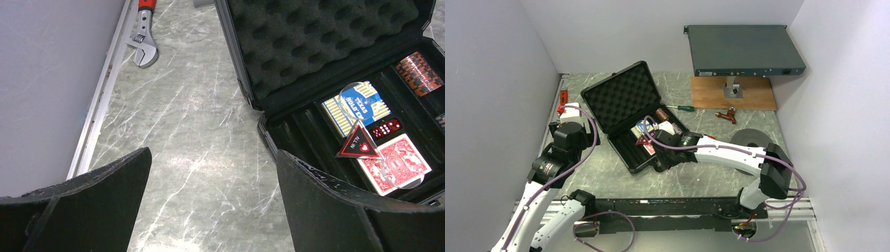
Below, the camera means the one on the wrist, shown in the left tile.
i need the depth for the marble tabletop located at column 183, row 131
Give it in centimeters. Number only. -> 40.0
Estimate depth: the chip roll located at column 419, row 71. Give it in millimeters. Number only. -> 361
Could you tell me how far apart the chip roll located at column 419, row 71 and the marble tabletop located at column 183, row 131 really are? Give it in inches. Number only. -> 15.8
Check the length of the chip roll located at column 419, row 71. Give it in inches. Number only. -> 2.6
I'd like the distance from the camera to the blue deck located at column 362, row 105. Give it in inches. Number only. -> 14.3
